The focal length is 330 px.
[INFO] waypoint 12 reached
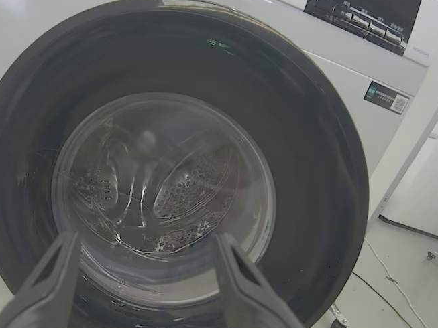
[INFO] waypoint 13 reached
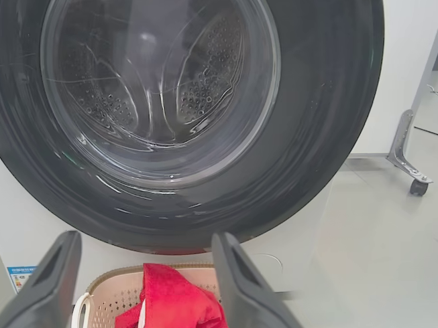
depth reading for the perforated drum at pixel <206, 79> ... 48.9 cm.
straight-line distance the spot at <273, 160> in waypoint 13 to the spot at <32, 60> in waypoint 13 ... 34.3 cm.
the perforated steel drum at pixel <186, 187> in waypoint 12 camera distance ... 47.2 cm.
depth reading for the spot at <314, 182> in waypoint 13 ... 41.9 cm.
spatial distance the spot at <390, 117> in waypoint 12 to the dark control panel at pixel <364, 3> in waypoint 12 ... 14.5 cm.
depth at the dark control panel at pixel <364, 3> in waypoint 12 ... 42.4 cm.
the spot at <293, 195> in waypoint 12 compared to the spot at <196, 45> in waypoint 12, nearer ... The spot at <196, 45> in waypoint 12.
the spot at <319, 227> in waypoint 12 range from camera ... 40.9 cm.
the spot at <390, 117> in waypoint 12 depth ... 47.8 cm.
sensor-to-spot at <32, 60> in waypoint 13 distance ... 40.5 cm.
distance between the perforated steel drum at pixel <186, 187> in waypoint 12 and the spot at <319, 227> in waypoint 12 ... 18.0 cm.
